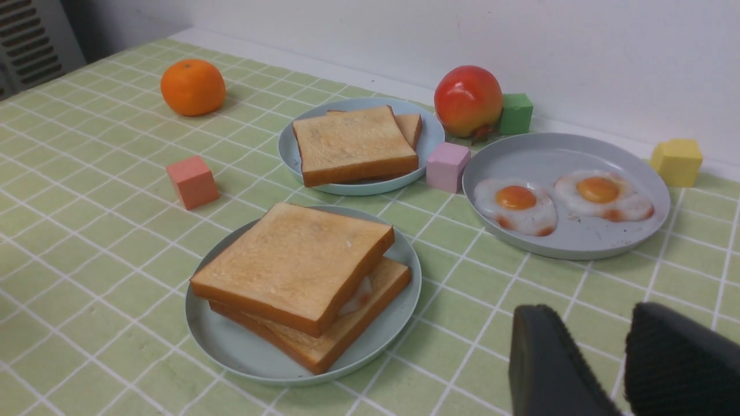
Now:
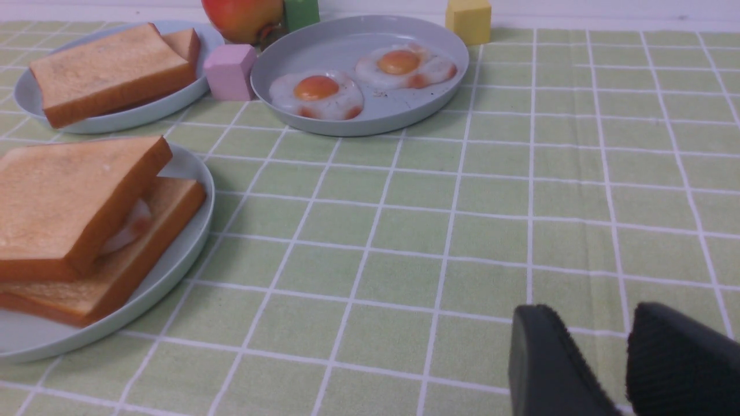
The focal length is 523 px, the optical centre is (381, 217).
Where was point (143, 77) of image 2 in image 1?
[379, 160]
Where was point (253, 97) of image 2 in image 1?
[459, 191]
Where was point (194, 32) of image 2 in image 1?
[420, 118]
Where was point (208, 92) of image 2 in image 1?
[423, 177]
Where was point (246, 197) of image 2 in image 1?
[440, 289]
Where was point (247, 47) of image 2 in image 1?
[466, 150]
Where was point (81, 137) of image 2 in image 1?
[319, 194]
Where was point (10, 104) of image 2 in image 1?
[270, 148]
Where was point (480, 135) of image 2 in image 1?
[666, 289]
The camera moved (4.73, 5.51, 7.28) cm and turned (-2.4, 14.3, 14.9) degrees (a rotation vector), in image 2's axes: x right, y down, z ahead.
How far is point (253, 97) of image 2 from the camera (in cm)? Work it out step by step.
Same point in image 1: (459, 191)
Lens distortion: small
Corrected for the turn = (459, 191) rotated by (2.4, -14.3, -14.9) degrees = (317, 167)
Disparity in y = 167 - 97 = 70 px
Pixels from centre = 167 - 217 = -50 px
Depth = (focal length × move down - pixels from centre × move ahead) / disparity = (523 × 5.51 - (-50) × 7.28) / 70 = (2881.73 - (-364)) / 70 = 3245.73 / 70 = 46.4 cm
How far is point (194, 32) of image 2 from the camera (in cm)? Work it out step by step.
Same point in image 1: (420, 118)
Lens distortion: small
Corrected for the turn = (420, 118) rotated by (2.4, -14.3, -14.9) degrees = (259, 103)
Disparity in y = 103 - 32 = 71 px
Pixels from centre = 103 - 217 = -114 px
Depth = (focal length × move down - pixels from centre × move ahead) / disparity = (523 × 5.51 - (-114) × 7.28) / 71 = (2881.73 - (-829.92)) / 71 = 3711.65 / 71 = 52.3 cm
